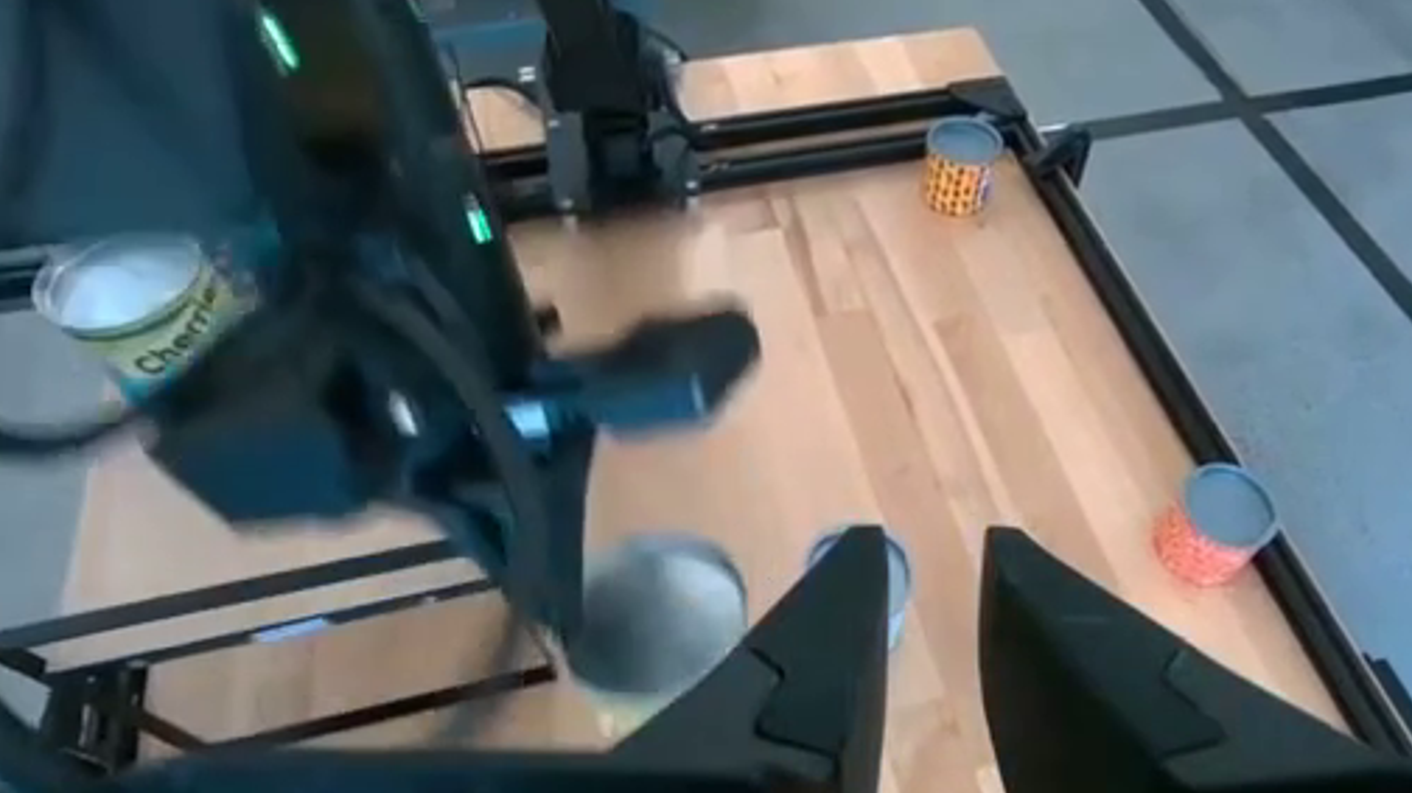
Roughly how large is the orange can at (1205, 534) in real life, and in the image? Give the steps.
Real size ≈ 8.4 cm
Endpoints: (1171, 572), (1256, 479)
Apparent size = √((1256 − 1171)² + (572 − 479)²) = 126 px
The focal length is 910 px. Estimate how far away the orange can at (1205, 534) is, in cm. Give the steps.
Distance from the camera = focal length × real size ÷ apparent size = 910 × 8.4 ÷ 126 = 60.7 cm
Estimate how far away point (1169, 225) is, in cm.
208.5
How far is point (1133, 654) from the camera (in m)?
0.07
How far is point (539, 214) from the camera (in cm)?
78.9
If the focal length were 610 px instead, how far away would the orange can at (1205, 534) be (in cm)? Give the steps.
Distance from the camera = focal length × real size ÷ apparent size = 610 × 8.4 ÷ 126 = 40.7 cm
